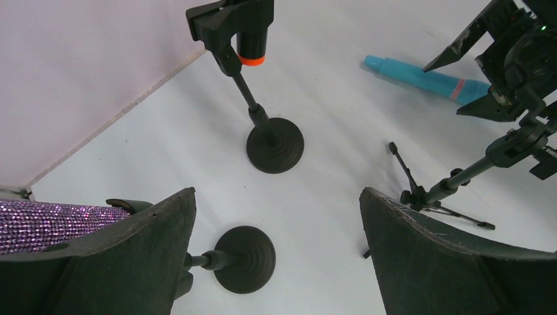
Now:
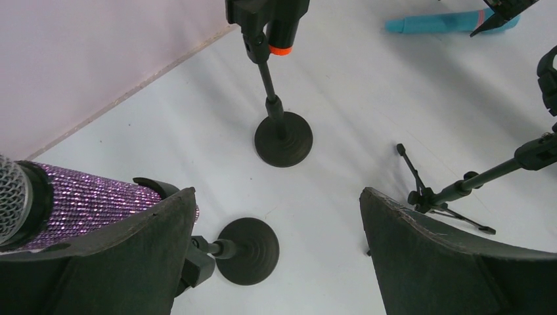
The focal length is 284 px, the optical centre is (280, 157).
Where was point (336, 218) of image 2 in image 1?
[331, 221]
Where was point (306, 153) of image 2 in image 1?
[298, 158]
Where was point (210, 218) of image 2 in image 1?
[206, 228]
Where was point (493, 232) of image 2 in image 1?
[492, 228]
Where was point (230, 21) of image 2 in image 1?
[195, 39]
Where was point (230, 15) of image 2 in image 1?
[194, 32]
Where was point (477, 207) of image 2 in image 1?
[473, 202]
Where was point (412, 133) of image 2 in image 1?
[403, 131]
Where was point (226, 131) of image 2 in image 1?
[218, 141]
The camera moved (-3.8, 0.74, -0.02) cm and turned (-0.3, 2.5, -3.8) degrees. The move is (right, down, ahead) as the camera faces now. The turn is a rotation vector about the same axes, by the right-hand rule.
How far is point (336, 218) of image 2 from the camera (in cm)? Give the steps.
Match in image 1: (331, 221)
Lens distortion: small
Corrected for the turn = (331, 221) rotated by (0.3, -2.5, 3.8) degrees = (314, 222)
Disparity in x = 314 − 336 = -22 px
Pixels from centre = 314 − 280 = 34 px
Depth = (focal length × move right − pixels from centre × move ahead) / disparity = (284 × (-3.8) − 34 × (-0.02)) / (-22) = (-1079.2 − (-0.68)) / (-22) = -1078.52 / (-22) = 49.0 cm
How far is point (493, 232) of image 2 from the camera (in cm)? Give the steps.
Match in image 1: (492, 228)
Lens distortion: small
Corrected for the turn = (492, 228) rotated by (0.3, -2.5, 3.8) degrees = (468, 237)
Disparity in x = 468 − 493 = -25 px
Pixels from centre = 468 − 280 = 188 px
Depth = (focal length × move right − pixels from centre × move ahead) / disparity = (284 × (-3.8) − 188 × (-0.02)) / (-25) = (-1079.2 − (-3.76)) / (-25) = -1075.44 / (-25) = 43.0 cm
